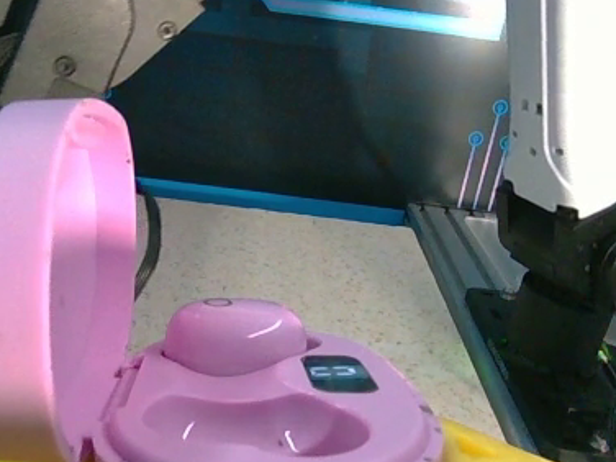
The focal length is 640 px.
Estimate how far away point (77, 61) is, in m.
0.21
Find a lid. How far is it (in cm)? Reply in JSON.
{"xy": [46, 233], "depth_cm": 5.2}
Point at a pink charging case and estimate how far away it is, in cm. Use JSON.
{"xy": [267, 454], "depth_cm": 5.9}
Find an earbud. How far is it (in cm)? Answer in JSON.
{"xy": [220, 338], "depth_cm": 7.8}
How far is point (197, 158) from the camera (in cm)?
75.2
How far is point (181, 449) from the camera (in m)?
0.06
